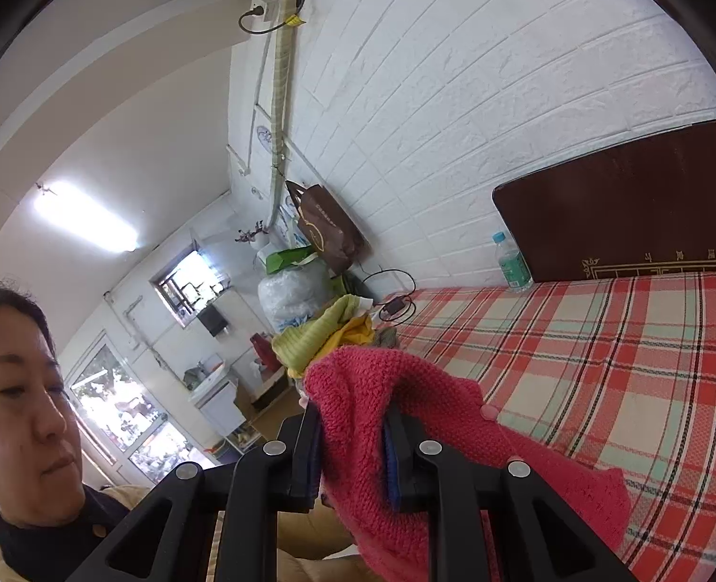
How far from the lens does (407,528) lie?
71 mm

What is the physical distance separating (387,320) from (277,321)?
599 mm

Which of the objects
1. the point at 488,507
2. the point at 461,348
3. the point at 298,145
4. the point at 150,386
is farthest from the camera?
the point at 150,386

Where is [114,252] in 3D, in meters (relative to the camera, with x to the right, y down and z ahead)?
(-1.647, -0.306, 1.482)

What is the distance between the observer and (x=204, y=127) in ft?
3.86

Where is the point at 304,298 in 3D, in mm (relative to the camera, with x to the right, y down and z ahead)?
(-241, 32, 1314)

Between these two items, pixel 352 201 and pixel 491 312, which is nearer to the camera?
pixel 491 312

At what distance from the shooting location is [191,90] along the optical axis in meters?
0.86

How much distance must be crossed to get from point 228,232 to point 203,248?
23.6cm

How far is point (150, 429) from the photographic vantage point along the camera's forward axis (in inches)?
74.08

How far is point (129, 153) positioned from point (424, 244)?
1.30 metres

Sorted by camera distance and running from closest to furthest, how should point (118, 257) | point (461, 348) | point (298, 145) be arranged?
point (461, 348) → point (298, 145) → point (118, 257)

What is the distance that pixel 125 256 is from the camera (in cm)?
166.1

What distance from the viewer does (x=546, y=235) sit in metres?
0.49

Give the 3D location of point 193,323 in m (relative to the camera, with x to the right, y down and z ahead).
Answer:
(-1.309, 0.233, 2.084)

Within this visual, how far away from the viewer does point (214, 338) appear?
213.3 centimetres

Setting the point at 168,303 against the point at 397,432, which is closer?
the point at 397,432

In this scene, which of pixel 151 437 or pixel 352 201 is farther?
pixel 151 437

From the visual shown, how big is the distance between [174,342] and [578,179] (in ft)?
8.31

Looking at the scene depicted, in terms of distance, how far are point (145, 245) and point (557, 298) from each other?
2438 millimetres

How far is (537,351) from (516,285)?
0.23 meters

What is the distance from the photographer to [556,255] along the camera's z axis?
49.3cm

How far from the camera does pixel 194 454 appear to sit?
2.03 metres
